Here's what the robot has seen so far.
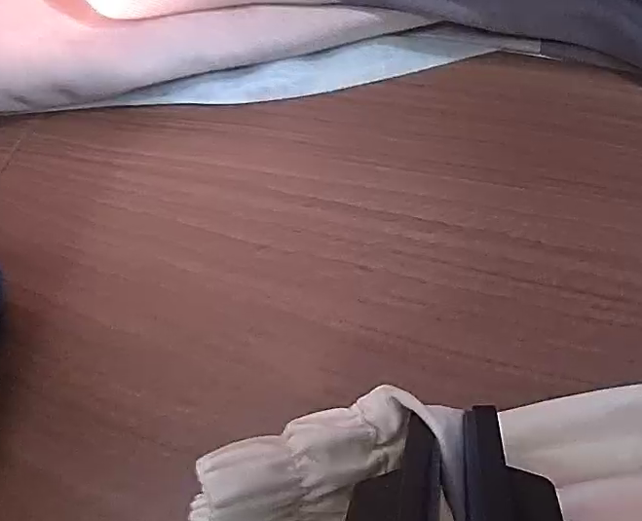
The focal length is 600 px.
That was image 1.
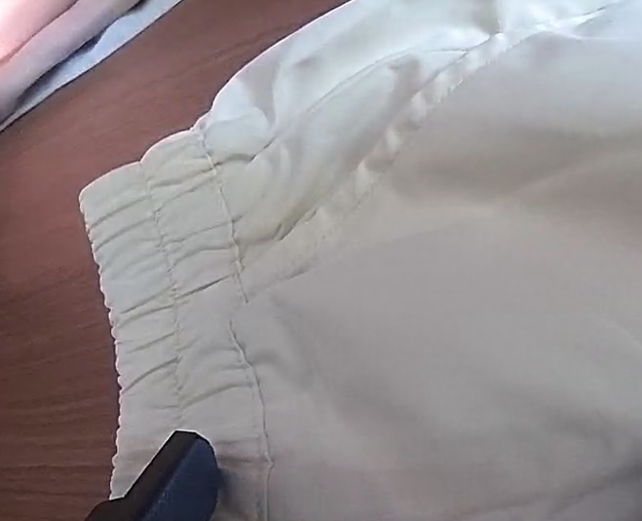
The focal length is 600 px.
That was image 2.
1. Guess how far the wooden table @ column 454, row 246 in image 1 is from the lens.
about 0.201 m
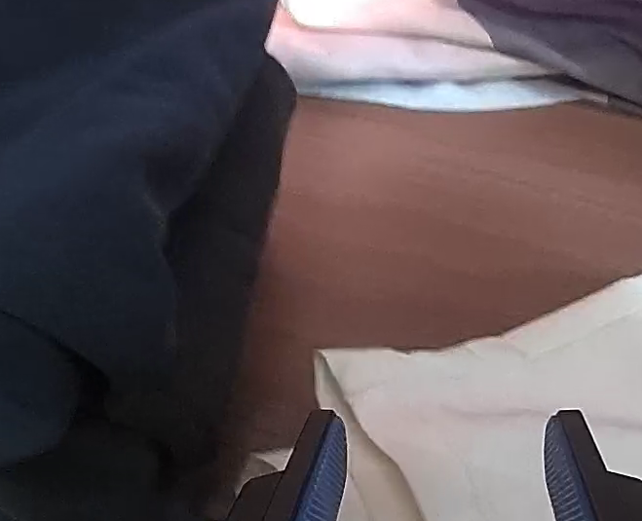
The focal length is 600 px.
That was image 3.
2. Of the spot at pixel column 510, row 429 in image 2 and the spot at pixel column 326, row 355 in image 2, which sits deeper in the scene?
the spot at pixel column 326, row 355 in image 2
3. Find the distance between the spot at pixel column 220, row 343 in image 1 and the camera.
about 0.198 m
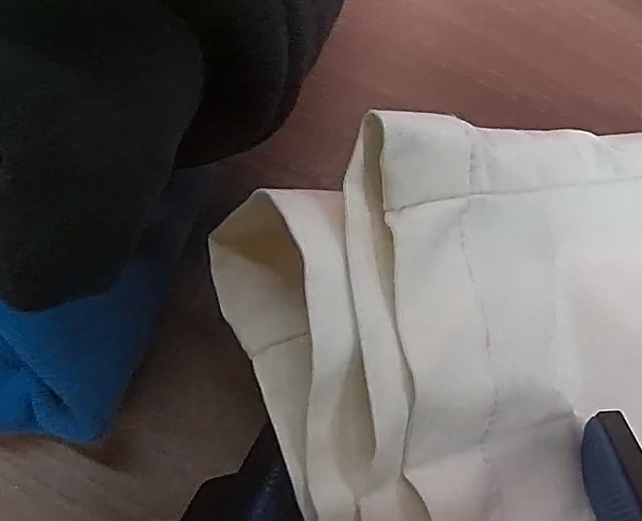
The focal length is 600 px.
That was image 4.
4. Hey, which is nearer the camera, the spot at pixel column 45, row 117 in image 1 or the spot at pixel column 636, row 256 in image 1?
the spot at pixel column 636, row 256 in image 1
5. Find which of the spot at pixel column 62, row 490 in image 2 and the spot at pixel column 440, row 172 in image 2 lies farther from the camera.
the spot at pixel column 62, row 490 in image 2
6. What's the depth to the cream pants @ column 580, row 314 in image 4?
about 0.130 m
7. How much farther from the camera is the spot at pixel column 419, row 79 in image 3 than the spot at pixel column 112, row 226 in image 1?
0.126 m
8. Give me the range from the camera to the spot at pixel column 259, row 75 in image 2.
about 0.160 m
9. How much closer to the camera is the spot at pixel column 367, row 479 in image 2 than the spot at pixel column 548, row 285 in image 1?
0.072 m
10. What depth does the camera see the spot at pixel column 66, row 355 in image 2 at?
about 0.212 m
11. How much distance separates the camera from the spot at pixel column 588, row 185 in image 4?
about 0.144 m
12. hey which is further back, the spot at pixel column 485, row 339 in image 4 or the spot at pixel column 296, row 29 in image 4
the spot at pixel column 485, row 339 in image 4
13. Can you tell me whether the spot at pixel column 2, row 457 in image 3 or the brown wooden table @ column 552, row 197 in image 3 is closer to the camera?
the spot at pixel column 2, row 457 in image 3
